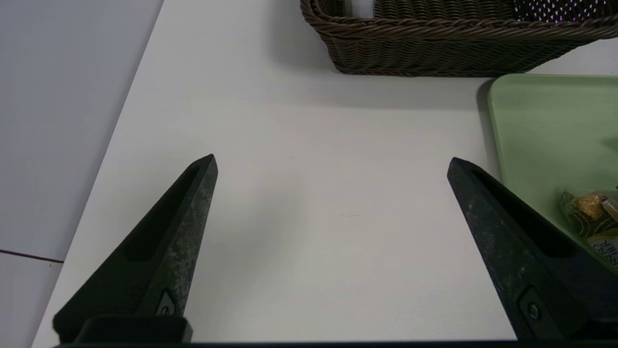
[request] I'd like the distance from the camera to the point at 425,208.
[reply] The camera is 12.0in from the point at 425,208.
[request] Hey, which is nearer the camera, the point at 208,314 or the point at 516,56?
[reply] the point at 208,314
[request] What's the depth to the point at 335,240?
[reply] The camera is 11.7in from the point at 335,240.
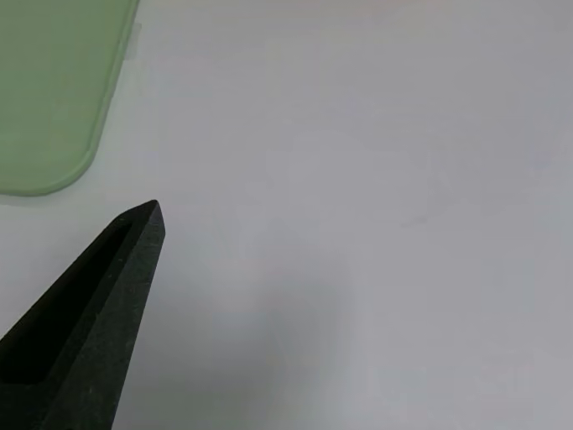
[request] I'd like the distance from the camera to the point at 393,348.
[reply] The camera is 11.5in from the point at 393,348.
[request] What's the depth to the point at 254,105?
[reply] The camera is 13.9in from the point at 254,105.
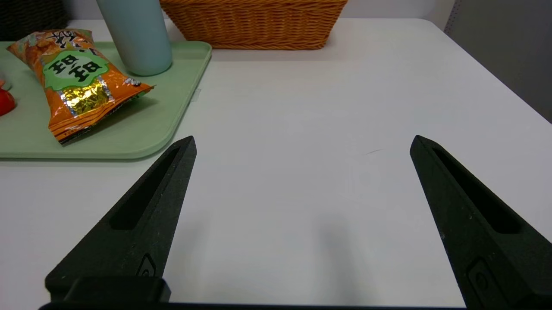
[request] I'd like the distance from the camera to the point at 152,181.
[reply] The camera is 3.6in from the point at 152,181.
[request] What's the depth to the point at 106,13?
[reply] The camera is 12.8in from the point at 106,13.
